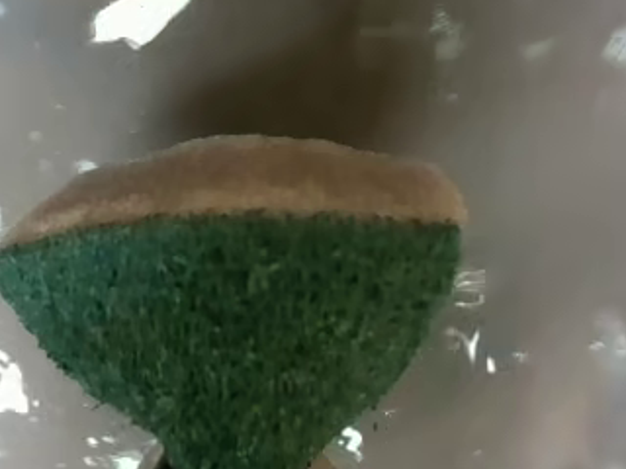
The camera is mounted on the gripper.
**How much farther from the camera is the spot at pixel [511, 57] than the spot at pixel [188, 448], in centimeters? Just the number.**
4.3

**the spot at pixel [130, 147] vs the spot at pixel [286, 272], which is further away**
spot at pixel [130, 147]

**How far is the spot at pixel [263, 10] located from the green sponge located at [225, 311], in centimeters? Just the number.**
6.1

